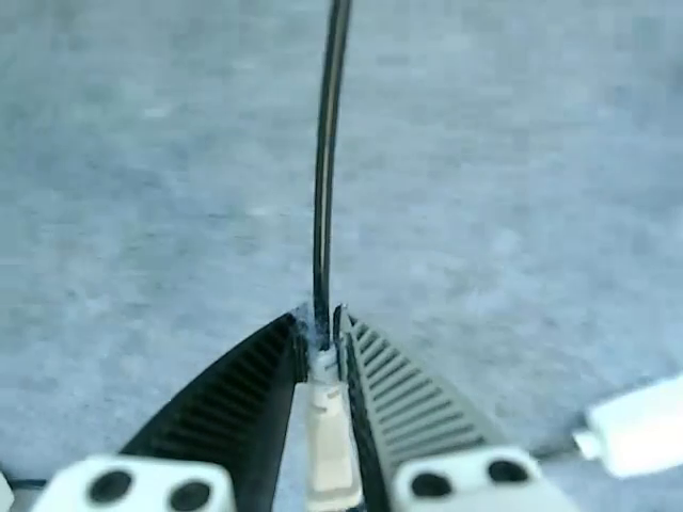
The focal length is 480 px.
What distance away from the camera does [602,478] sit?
0.238 meters

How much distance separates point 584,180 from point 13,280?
19.2cm

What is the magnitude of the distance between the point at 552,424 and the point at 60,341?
206 mm

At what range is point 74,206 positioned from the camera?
0.498ft

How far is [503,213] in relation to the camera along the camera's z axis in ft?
0.519

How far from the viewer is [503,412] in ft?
0.687

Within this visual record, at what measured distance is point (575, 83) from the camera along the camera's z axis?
13.7 centimetres

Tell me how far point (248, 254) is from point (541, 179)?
0.322ft

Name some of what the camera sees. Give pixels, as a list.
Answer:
- black cord (329,149)
- gripped plug (329,437)

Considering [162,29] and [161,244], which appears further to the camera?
[161,244]

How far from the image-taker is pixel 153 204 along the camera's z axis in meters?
0.152

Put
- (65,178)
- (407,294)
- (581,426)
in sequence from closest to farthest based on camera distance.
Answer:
(65,178)
(407,294)
(581,426)

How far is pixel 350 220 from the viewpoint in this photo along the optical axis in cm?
15.7

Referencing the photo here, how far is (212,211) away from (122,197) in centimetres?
2.8

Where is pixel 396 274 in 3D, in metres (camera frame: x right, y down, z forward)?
(0.019, 0.007, 0.169)

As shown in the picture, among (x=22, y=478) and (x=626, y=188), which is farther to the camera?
(x=22, y=478)

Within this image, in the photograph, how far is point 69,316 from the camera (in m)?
0.174

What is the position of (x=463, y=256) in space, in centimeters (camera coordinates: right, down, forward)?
(4.2, 0.0, 16.6)
